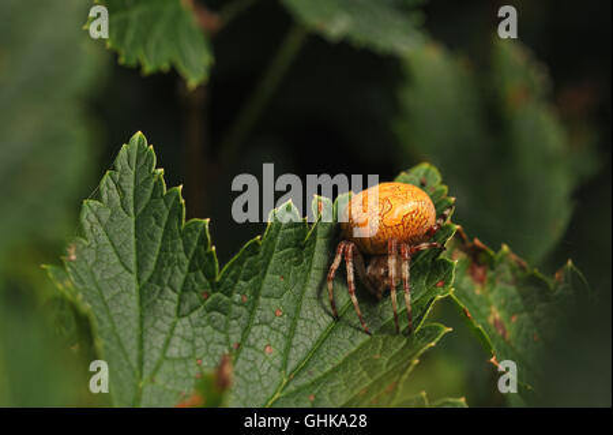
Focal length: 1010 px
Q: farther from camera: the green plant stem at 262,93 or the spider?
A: The farther one is the green plant stem.
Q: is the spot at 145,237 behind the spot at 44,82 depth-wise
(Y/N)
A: N
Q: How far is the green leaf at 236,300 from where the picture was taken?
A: Roughly 115 mm.
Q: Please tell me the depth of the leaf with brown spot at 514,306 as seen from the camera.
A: Around 127 mm.
